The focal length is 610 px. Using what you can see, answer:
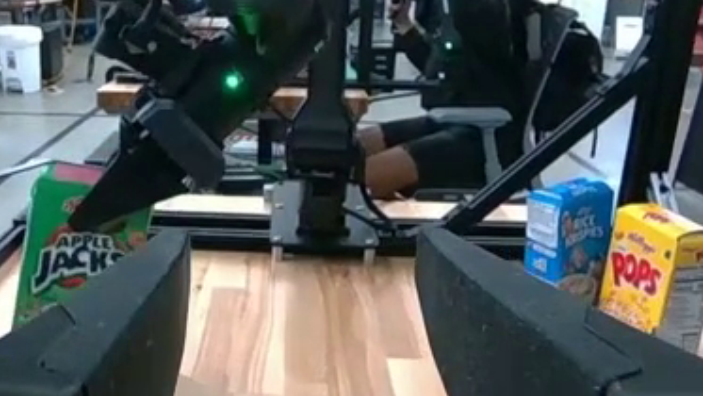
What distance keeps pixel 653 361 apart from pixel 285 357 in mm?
503

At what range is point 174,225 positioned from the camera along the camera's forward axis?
0.772 m

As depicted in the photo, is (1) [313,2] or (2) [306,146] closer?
(1) [313,2]

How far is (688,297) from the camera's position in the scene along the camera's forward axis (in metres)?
0.560

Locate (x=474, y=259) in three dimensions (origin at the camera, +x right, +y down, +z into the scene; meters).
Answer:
(0.018, 0.009, 0.096)

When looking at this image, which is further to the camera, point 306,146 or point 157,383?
point 306,146

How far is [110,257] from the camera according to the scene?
0.390m

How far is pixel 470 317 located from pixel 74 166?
1.157 ft

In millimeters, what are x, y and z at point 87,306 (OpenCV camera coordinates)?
(-32, 13, 70)

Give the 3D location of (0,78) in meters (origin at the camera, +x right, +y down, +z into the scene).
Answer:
(-3.108, -1.056, 4.963)

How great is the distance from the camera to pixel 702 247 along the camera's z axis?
0.545 m

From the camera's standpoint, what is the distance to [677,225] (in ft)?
1.816

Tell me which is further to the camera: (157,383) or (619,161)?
(619,161)

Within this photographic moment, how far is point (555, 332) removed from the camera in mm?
74

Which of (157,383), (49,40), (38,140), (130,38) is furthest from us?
(49,40)

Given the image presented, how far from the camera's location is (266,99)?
390 millimetres

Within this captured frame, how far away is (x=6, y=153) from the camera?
11.375 ft

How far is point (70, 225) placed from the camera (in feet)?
1.217

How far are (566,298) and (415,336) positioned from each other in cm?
52.8

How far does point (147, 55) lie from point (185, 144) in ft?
0.244

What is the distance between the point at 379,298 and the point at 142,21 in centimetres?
40.7

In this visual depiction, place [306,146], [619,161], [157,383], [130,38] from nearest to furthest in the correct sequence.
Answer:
[157,383]
[130,38]
[306,146]
[619,161]

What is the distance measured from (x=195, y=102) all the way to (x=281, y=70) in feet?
0.192
